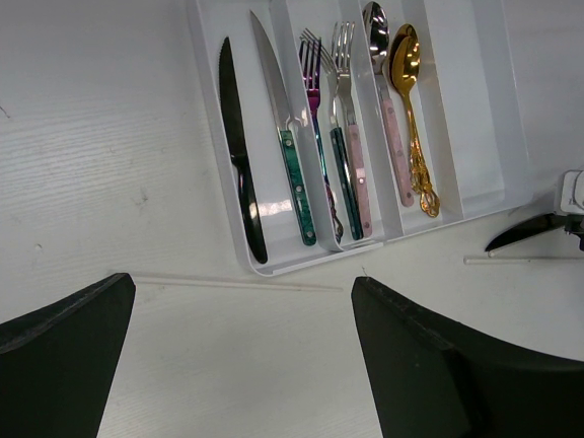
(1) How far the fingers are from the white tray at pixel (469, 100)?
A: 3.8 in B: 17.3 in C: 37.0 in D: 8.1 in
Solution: B
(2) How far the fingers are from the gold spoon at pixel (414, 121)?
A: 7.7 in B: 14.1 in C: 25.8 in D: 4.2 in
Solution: B
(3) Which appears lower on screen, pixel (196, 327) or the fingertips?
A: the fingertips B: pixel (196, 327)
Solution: B
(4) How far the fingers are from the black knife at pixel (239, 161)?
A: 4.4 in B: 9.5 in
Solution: B
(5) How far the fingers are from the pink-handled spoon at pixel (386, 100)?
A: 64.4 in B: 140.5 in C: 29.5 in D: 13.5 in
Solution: D
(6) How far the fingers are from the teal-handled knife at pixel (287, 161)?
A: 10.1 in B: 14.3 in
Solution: A
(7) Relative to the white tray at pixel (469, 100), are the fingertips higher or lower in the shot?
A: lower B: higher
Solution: A
